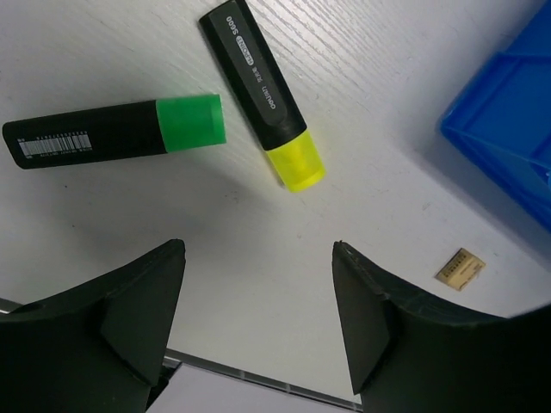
Prompt: Ranking the point at x=83, y=315 and the tabletop located at x=387, y=52 by distance from the camera, which comes out farther?
Response: The tabletop located at x=387, y=52

Prompt: What's the range from the camera to the point at x=151, y=181 (meters)? Roughly is fine.
Response: Roughly 0.19 metres

Prompt: At what distance from the camera does the point at x=21, y=47 appear (meters)? Roughly is fine.
Response: Roughly 0.15 metres

Prompt: Let me know the depth of the point at x=373, y=137. I need it in meters. Roughly is fine.
Response: Roughly 0.21 metres

